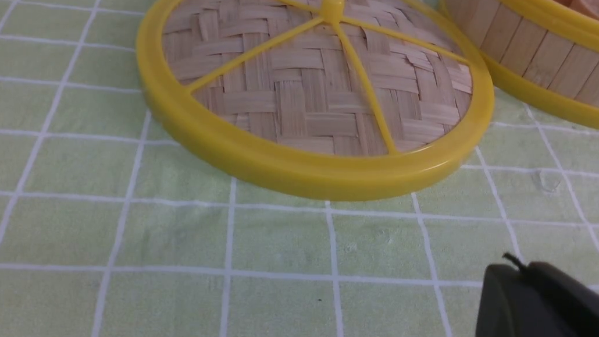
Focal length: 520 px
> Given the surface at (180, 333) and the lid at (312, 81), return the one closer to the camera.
the surface at (180, 333)
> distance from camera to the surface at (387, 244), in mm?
271 millimetres
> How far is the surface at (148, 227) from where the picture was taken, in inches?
10.1 inches
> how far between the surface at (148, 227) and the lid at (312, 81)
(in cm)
12.5 centimetres
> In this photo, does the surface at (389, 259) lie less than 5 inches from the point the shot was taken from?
no
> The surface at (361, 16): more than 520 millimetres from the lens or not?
no
